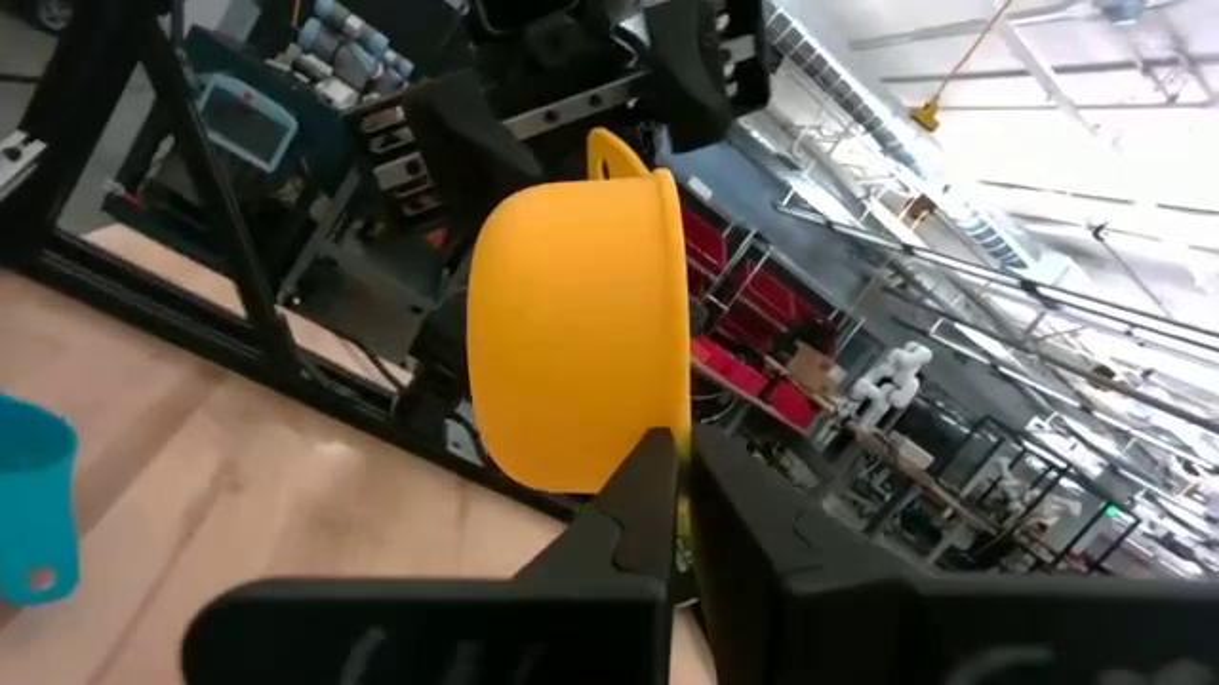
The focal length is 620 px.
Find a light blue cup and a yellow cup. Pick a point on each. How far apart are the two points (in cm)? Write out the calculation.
Light blue cup: pixel (40, 558), depth ~ 28.7 cm
Yellow cup: pixel (578, 345), depth ~ 10.9 cm
Gap across the image ~ 28.0 cm
Depth gap = 28.7 - 10.9 = 17.8 cm
Distance = sqrt(gap across the image**2 + depth gap**2) = sqrt(28.0**2 + 17.8**2) = 33.2 cm
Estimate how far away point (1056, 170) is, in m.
3.744
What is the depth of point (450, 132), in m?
0.221
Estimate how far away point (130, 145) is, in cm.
221.9
